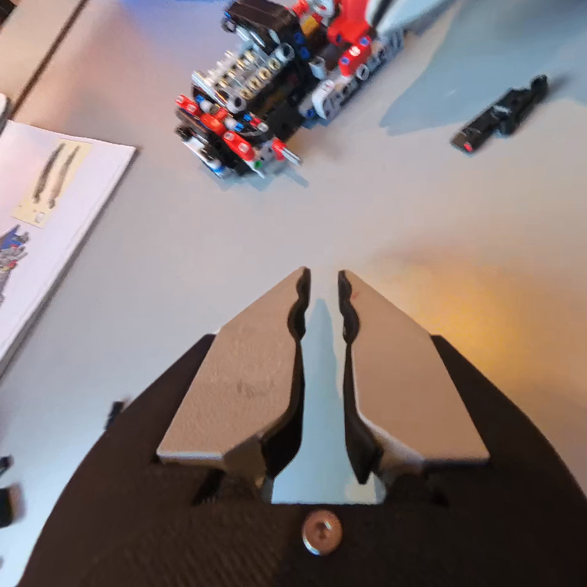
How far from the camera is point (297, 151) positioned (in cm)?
21.7

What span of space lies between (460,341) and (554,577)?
0.353 ft

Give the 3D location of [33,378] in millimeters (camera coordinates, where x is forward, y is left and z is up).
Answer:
(241, 174, -59)

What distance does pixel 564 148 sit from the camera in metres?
0.149

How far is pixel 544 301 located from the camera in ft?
0.430

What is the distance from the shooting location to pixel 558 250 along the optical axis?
0.135 meters

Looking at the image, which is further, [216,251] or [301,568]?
[216,251]

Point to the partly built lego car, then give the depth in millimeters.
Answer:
(273, 94), 211 millimeters

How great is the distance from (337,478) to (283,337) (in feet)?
0.286

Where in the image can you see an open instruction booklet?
(32, 250)

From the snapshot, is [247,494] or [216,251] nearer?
[247,494]

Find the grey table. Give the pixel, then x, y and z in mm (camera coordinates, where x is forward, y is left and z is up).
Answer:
[485,229], at (151, -94, 31)

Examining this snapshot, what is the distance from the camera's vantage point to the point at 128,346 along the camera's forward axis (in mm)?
217

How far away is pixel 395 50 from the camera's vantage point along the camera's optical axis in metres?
0.210

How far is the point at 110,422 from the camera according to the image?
0.650 ft

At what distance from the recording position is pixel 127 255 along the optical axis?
0.811ft

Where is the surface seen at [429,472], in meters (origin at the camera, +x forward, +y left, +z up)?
(0.059, -0.026, -0.034)

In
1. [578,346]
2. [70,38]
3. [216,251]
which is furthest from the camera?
[70,38]

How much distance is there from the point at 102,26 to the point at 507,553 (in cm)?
53.4

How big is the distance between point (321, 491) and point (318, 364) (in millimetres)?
56
